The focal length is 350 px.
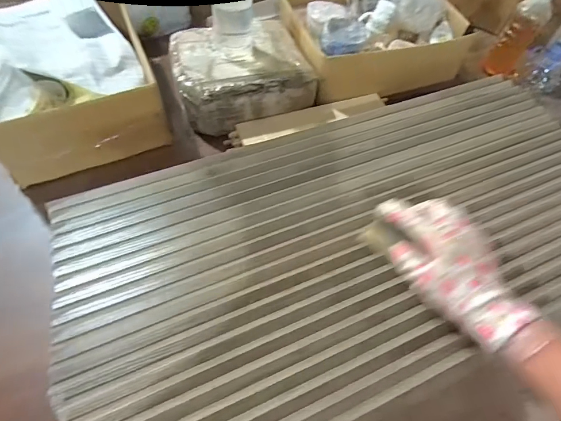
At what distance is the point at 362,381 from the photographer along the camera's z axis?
1.131 feet

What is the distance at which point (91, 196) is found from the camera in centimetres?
47.5

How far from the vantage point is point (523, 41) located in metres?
0.70

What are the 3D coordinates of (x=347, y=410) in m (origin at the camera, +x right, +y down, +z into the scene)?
(0.063, 0.189, 0.334)

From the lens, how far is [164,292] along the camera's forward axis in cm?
38.6

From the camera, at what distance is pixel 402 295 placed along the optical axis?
1.203 feet

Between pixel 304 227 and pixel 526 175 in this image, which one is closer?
pixel 304 227

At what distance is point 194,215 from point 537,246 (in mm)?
429

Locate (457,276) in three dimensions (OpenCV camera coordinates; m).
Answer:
(0.168, 0.062, 0.335)

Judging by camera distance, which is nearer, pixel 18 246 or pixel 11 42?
pixel 11 42

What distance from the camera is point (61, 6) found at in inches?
24.61

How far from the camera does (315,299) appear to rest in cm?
38.6

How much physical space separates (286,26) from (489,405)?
26.19 inches

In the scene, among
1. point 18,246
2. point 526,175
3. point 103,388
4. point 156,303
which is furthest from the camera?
point 18,246

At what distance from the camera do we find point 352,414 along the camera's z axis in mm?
331

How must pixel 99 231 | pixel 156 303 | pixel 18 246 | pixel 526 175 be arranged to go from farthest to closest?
1. pixel 18 246
2. pixel 526 175
3. pixel 99 231
4. pixel 156 303

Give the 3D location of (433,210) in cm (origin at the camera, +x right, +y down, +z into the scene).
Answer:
(16.1, 0.0, 37.1)

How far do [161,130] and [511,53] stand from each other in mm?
716

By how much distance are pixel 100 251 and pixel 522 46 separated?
0.85 meters

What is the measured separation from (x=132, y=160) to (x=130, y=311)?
35.0 cm

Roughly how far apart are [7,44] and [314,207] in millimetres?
514

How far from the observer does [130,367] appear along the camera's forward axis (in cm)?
34.5

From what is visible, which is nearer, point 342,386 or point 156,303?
point 342,386
